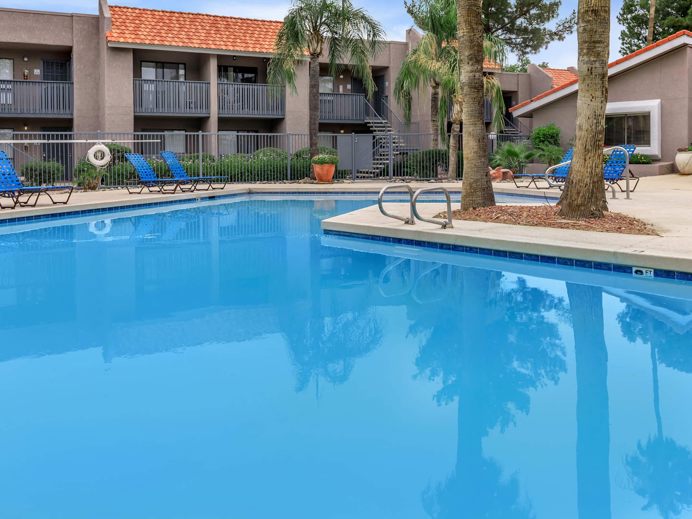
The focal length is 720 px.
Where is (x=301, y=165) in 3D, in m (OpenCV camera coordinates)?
(-1.54, -3.23, 24.76)

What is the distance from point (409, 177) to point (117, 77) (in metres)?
11.0

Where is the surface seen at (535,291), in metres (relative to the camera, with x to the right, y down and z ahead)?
(2.00, 0.33, 7.61)

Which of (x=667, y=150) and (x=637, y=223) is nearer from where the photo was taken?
(x=637, y=223)

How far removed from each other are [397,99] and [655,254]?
1799 centimetres

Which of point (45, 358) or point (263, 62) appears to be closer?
point (45, 358)

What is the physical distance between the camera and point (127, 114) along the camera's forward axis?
25.5m

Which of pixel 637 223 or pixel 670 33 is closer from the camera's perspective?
pixel 637 223

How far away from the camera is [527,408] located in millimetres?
4220

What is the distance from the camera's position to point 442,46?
78.6 ft

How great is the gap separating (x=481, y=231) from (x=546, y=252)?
1505mm

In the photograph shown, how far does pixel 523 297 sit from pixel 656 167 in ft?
61.8

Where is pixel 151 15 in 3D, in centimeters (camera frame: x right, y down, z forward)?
(-738, -924, 2721)

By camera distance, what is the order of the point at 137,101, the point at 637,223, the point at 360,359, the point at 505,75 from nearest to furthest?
the point at 360,359 → the point at 637,223 → the point at 137,101 → the point at 505,75

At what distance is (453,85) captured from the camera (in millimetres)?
22676

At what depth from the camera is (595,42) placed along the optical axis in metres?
10.4

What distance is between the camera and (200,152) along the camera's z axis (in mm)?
21870

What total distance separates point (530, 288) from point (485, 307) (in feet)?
3.49

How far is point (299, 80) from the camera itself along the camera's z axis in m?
28.4

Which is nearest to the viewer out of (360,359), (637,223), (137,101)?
(360,359)

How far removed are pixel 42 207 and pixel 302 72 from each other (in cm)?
1584

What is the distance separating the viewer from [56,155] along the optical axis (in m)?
25.7

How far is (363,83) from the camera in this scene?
30298 mm
